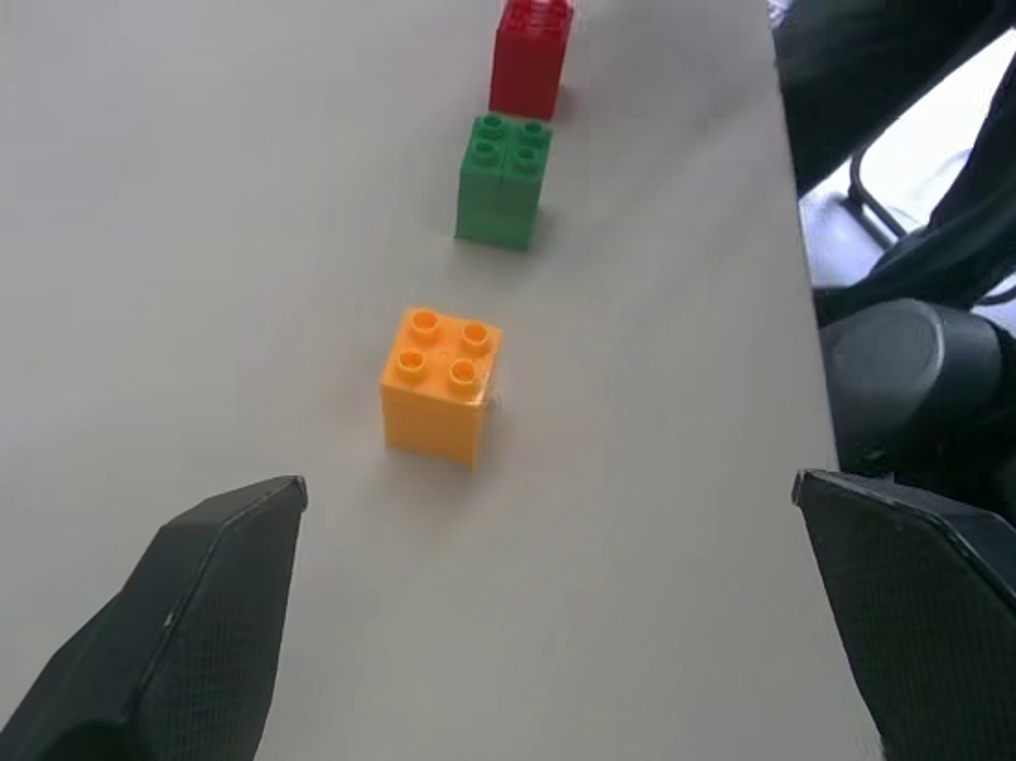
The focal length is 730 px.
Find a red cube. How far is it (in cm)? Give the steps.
Position in the image: (531, 50)
Edges: (497, 50), (562, 62)
Size in the image = √((562 - 497)² + (62 - 50)²) = 66 px
True size ≈ 2.8 cm
Distance = focal length · true size / size in the image = 730 · 2.8 / 66 = 31.0 cm
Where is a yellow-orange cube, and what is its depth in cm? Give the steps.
Position in the image: (437, 376)
Edges: (420, 452), (455, 318)
Size in the image = √((455 - 420)² + (452 - 318)²) = 138 px
True size ≈ 4.2 cm
Distance = focal length · true size / size in the image = 730 · 4.2 / 138 = 22.2 cm
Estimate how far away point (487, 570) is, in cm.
20.8
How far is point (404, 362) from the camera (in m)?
0.210
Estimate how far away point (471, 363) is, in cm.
20.5
